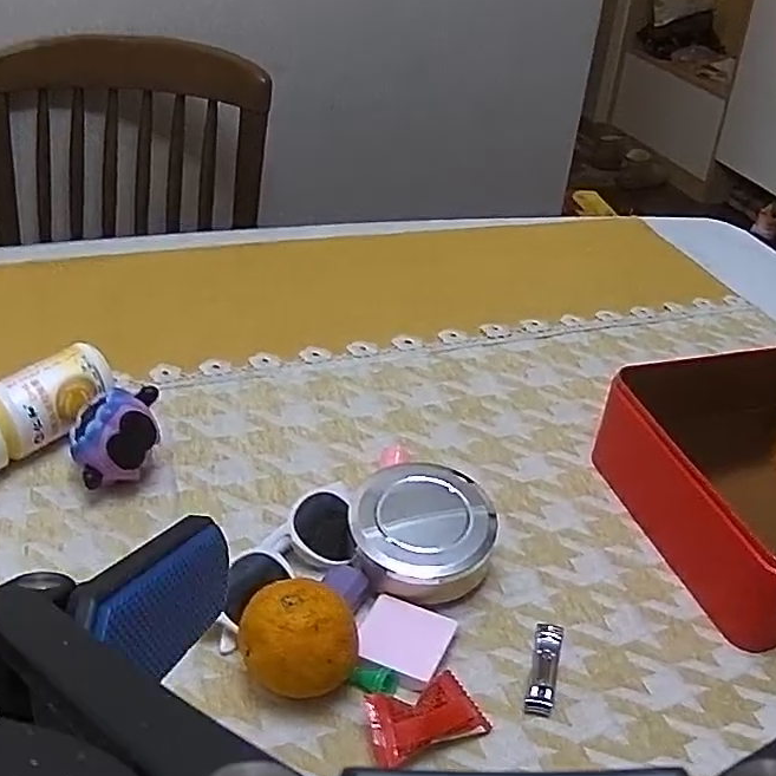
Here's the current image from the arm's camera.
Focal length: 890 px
> Would choosing the red sachet at (441,716) be an error if the request was for whichever of the red sachet at (441,716) and the purple toy is further right in the image?
no
> Which should a helper touch first if told to work through the objects from right to left in this photo, the purple toy or the red sachet at (441,716)?
the red sachet
